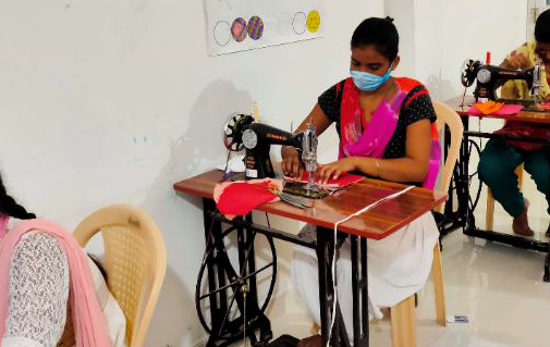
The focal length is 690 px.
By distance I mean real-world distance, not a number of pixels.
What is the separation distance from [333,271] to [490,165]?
5.24 feet

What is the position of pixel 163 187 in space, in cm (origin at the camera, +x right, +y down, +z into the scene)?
(-39, 5, 242)

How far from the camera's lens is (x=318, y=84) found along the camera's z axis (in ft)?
9.82

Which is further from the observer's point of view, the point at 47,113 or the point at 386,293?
the point at 386,293

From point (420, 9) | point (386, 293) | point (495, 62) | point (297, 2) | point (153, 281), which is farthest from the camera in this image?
point (495, 62)

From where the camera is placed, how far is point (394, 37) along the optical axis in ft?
7.55

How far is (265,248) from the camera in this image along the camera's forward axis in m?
2.87

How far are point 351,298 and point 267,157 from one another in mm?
546

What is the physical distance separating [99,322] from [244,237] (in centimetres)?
136

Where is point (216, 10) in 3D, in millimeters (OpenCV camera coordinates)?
(-210, -583, 2462)

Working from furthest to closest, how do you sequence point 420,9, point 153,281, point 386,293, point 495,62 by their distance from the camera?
point 495,62 > point 420,9 > point 386,293 > point 153,281

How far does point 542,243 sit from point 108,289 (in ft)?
7.98

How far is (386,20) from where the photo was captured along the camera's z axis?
7.68 feet

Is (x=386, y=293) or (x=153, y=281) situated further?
(x=386, y=293)

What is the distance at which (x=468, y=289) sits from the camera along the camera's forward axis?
10.3 feet

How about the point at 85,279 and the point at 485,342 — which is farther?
the point at 485,342

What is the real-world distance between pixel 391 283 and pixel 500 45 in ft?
8.40

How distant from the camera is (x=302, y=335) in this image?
2809 millimetres

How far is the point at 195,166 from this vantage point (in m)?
2.53

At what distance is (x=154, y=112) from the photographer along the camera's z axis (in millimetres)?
2320

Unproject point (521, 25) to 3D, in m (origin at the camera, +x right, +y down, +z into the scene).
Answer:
(1.61, -0.97, 4.63)

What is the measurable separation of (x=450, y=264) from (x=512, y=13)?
1939 millimetres

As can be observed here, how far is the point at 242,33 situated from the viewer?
102 inches
